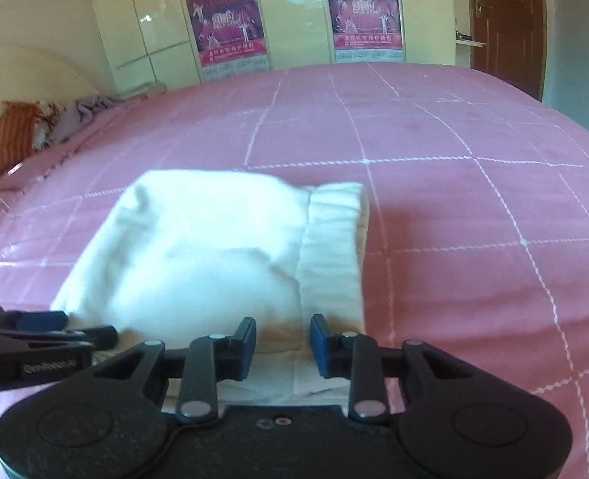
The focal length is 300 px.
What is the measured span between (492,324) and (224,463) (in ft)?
0.690

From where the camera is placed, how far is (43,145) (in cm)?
78.7

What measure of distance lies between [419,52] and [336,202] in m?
1.697

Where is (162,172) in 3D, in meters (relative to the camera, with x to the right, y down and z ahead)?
(-0.147, -0.077, 0.306)

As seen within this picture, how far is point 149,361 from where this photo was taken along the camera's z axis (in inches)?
2.87

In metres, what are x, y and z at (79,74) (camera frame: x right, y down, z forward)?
(-1.145, -0.920, 1.107)

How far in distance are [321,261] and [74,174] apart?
0.635 meters

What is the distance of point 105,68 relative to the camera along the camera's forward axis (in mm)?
1329

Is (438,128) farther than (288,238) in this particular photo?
Yes

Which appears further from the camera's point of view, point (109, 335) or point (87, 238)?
point (87, 238)

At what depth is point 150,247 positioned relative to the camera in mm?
244

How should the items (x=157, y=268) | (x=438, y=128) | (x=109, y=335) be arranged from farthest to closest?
1. (x=438, y=128)
2. (x=157, y=268)
3. (x=109, y=335)

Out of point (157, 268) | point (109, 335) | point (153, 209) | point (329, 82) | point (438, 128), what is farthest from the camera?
point (329, 82)

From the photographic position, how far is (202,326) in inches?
6.26

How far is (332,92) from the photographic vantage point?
63.3 cm

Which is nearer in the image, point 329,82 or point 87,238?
point 87,238

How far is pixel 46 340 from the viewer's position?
0.349 feet

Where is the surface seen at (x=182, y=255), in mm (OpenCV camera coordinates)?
(-89, 12, 225)

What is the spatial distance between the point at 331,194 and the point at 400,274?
3.34 inches

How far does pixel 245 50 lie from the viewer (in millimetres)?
1386

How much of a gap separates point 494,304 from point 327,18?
163.0 cm

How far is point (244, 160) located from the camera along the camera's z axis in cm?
39.1

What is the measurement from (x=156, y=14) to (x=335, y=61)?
1063 mm
